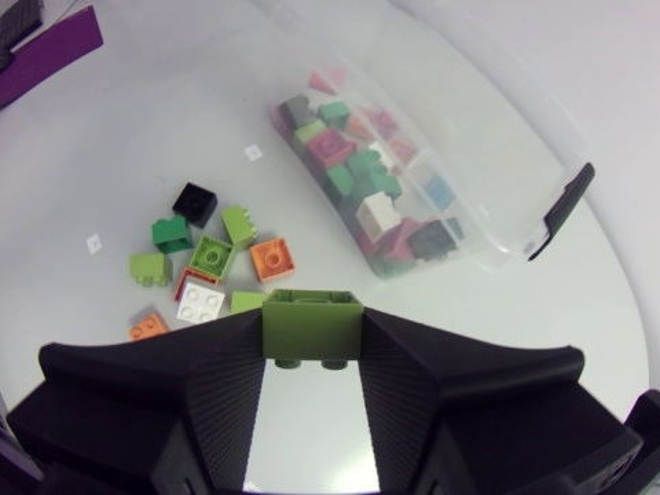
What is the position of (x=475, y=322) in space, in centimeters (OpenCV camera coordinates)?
(15.7, 8.2, 30.6)

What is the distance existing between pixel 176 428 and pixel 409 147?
0.14 meters

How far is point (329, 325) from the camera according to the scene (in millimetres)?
102

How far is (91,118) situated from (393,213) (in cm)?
39.2

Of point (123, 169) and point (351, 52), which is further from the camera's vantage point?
point (351, 52)

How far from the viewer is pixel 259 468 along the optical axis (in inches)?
8.73

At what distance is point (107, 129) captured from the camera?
0.968 feet

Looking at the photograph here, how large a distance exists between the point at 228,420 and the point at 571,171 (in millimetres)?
273

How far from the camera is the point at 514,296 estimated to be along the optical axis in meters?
0.33

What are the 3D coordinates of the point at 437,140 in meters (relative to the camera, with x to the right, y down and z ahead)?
(0.123, -0.118, 0.324)

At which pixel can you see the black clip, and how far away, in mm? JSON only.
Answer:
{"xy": [564, 206], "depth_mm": 142}

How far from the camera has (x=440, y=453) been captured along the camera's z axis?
45 millimetres

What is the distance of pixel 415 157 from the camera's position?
138 mm

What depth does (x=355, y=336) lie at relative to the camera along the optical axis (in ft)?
0.33

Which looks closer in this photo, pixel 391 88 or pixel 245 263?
pixel 245 263

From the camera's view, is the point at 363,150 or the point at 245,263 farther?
the point at 245,263

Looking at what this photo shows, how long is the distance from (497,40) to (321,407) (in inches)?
14.44

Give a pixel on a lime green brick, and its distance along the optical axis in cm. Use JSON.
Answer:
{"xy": [311, 315], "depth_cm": 10.2}

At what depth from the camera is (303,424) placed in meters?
0.24
